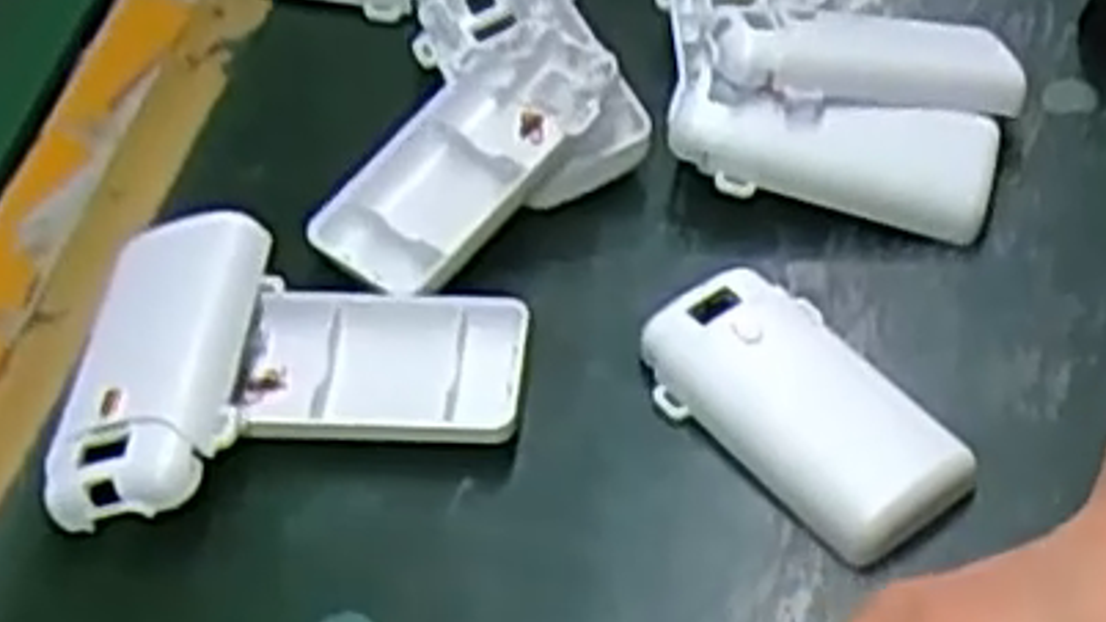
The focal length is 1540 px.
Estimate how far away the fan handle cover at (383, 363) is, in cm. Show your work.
Edge pixels: (246, 358), (524, 379)
True size ~ 7.2 cm
Size in pixels = sqrt((524 - 246)**2 + (379 - 358)**2) = 279 px
Depth = focal length * true size / size in pixels = 1540 * 7.2 / 279 = 39.7 cm
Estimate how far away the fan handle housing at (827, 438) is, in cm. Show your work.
Edge pixels: (670, 299), (926, 530)
True size ~ 9.0 cm
Size in pixels = sqrt((926 - 670)**2 + (530 - 299)**2) = 345 px
Depth = focal length * true size / size in pixels = 1540 * 9.0 / 345 = 40.2 cm
